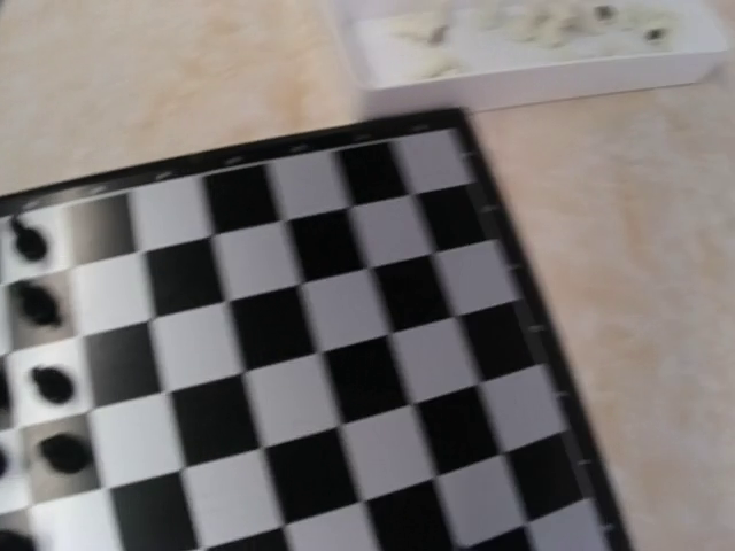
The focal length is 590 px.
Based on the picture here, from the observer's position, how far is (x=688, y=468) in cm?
26.7

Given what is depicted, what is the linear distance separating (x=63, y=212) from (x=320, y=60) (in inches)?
6.40

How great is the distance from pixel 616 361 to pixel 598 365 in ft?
0.036

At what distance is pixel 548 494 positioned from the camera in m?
0.236

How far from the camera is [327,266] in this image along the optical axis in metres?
0.257

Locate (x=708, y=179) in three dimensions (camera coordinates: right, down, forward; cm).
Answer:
(22.0, -6.1, 33.8)

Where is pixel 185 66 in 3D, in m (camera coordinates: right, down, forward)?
(-0.097, -0.115, 0.304)

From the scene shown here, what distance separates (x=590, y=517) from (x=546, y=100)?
0.765 feet

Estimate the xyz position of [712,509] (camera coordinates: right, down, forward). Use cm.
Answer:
(18.0, 12.0, 26.2)

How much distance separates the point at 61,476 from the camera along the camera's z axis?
0.677ft

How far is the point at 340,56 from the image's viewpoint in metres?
0.313

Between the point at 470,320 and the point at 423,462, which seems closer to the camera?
the point at 423,462

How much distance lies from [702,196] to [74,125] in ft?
1.200

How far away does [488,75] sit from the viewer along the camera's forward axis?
290 mm

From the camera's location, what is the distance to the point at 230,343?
0.779 ft

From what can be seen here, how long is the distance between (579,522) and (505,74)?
0.222m

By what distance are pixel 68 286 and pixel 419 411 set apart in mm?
158

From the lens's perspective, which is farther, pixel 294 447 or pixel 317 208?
pixel 317 208

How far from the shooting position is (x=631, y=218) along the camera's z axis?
0.316 meters

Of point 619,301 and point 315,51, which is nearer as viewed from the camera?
point 619,301

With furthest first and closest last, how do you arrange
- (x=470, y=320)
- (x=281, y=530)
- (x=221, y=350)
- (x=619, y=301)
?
(x=619, y=301), (x=470, y=320), (x=221, y=350), (x=281, y=530)

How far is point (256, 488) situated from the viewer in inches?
8.59

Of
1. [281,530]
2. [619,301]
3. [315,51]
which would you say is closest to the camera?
[281,530]
